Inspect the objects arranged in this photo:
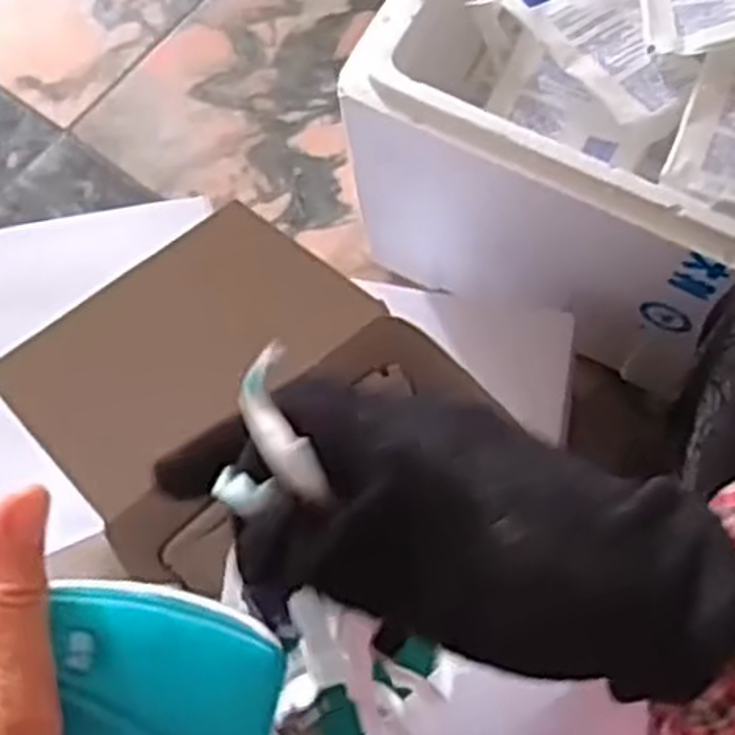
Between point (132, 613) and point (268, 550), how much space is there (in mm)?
44

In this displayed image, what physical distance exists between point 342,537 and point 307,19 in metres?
0.858

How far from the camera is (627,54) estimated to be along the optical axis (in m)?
0.651

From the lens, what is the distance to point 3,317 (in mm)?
792

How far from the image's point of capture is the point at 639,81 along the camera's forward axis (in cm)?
65.2

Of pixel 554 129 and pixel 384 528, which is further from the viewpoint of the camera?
pixel 554 129

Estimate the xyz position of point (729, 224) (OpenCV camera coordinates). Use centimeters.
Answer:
(23.0, -9.1, 60.8)

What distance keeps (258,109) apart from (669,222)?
0.525m

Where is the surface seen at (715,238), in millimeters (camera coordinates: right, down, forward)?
(222, -82, 611)

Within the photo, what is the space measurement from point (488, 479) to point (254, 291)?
28.1 centimetres

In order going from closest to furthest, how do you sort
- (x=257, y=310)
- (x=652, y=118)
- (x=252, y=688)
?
(x=252, y=688)
(x=257, y=310)
(x=652, y=118)

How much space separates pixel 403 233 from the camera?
0.812 m

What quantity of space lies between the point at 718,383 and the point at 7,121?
802 millimetres

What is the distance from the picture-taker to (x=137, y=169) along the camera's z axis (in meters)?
1.000

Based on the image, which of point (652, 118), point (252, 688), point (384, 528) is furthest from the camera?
point (652, 118)

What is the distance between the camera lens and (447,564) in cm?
27.2

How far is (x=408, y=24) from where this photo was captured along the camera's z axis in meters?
0.670

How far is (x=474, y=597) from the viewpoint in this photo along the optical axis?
0.273m

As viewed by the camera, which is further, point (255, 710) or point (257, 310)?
point (257, 310)

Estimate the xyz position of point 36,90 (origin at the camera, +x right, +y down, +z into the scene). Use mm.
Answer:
(-337, -285, 1027)

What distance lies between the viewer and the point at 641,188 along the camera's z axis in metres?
0.623

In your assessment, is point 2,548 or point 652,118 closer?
point 2,548

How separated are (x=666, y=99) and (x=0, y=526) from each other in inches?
20.07
